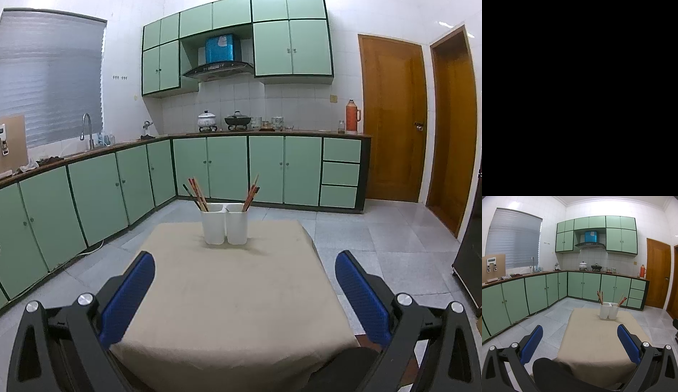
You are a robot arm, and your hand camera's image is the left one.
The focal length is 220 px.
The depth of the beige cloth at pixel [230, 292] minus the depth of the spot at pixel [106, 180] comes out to -1.1 m.
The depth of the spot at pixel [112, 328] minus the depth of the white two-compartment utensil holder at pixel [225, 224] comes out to -0.6 m.
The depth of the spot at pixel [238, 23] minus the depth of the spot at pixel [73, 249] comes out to 0.5 m.
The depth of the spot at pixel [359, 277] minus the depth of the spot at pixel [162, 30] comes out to -2.0 m.
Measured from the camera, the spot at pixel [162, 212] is 2.3 m away.
